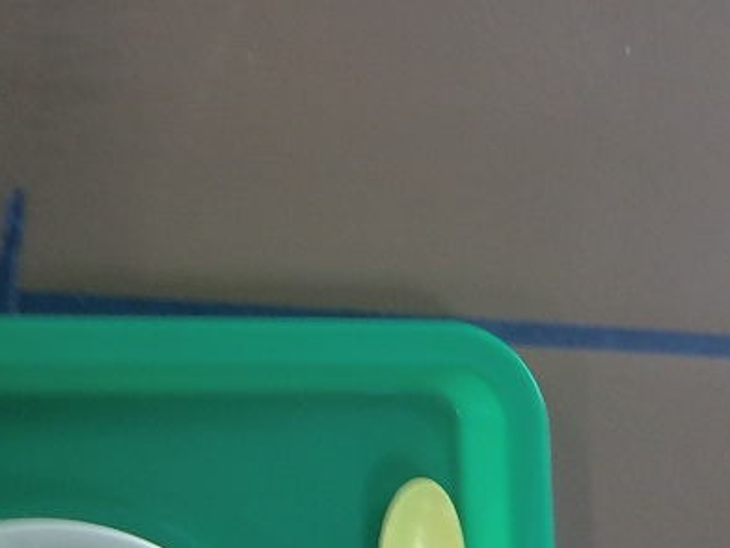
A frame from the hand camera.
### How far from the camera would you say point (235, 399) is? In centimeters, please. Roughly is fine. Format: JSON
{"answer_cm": 31}

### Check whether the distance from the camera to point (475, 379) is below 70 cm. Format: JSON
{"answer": true}

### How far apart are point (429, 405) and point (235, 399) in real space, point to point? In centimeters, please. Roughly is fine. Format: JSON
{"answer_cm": 7}

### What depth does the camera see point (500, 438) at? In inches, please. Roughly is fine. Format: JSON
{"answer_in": 12}

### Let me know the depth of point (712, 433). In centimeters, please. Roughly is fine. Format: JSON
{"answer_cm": 35}

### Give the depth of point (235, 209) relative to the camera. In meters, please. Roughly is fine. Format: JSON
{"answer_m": 0.32}

